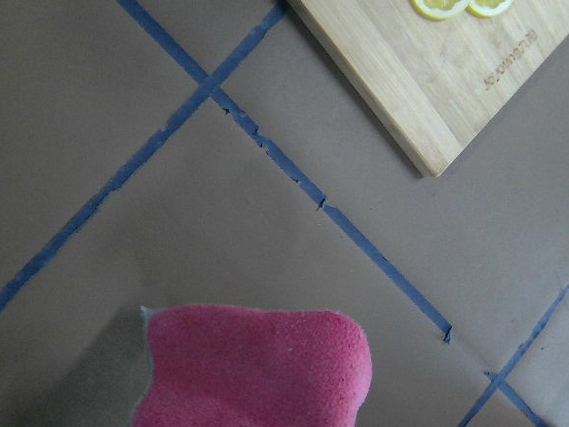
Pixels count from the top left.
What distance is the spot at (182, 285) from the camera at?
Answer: 338 millimetres
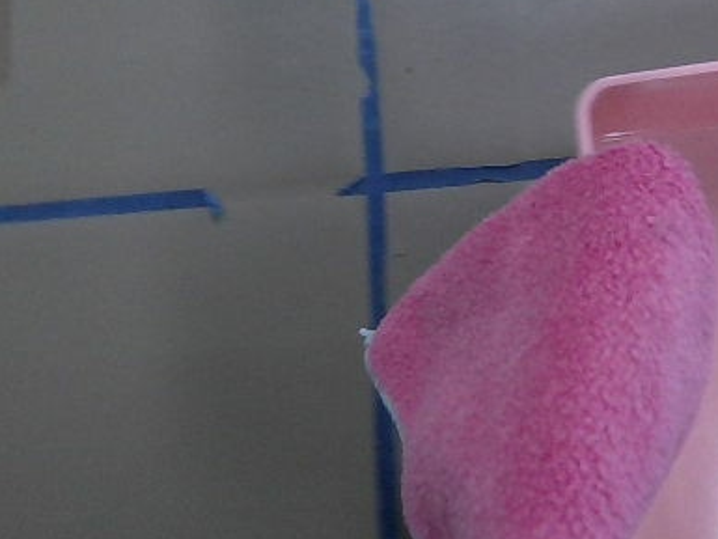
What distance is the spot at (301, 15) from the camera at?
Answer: 449 millimetres
